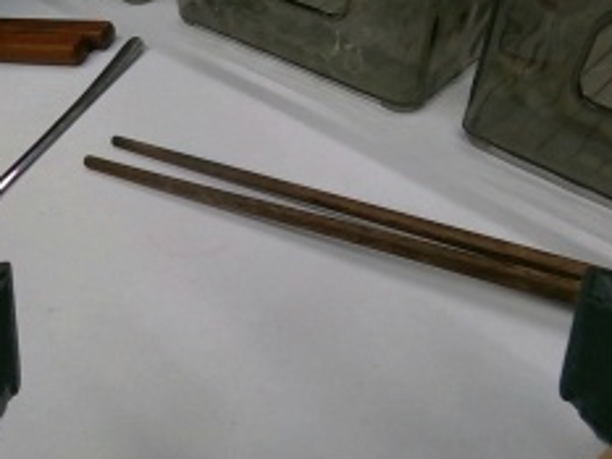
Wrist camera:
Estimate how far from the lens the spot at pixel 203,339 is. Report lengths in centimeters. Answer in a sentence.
The estimated depth of the spot at pixel 203,339 from the camera is 16.5 cm.
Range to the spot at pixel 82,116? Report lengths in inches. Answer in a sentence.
The spot at pixel 82,116 sits 9.7 in from the camera.
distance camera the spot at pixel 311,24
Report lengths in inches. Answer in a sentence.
Along the camera's viewing axis, the spot at pixel 311,24 is 9.7 in out.
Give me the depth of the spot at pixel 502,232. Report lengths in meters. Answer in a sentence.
The spot at pixel 502,232 has a depth from the camera of 0.196 m.
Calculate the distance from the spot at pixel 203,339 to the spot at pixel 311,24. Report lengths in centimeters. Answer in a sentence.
The distance of the spot at pixel 203,339 from the spot at pixel 311,24 is about 14.7 cm.
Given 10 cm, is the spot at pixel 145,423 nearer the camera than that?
no
